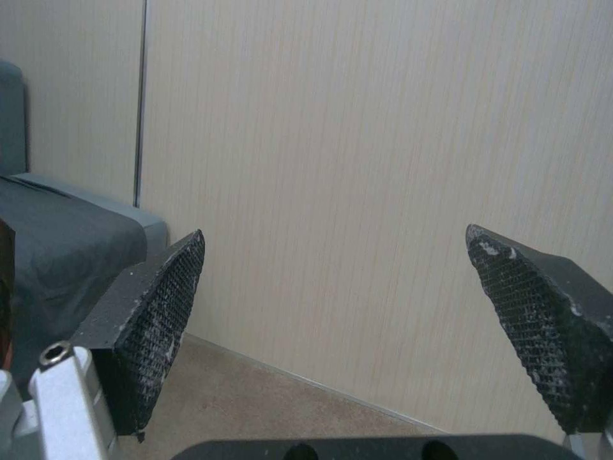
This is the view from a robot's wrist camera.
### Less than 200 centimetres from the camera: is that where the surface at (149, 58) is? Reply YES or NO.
YES

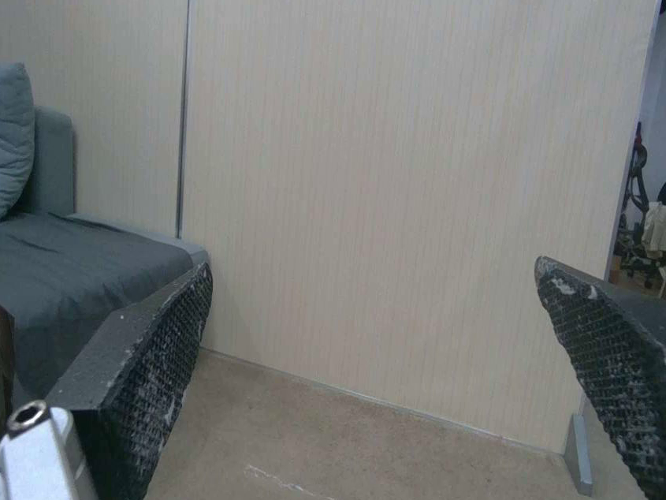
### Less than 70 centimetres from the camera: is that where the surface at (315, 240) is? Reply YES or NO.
NO

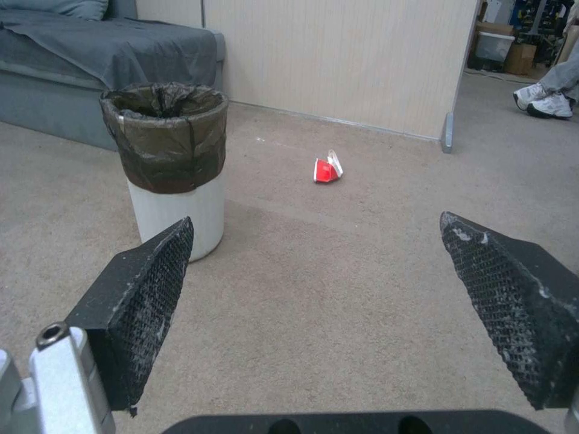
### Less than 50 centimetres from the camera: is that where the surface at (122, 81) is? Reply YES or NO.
NO

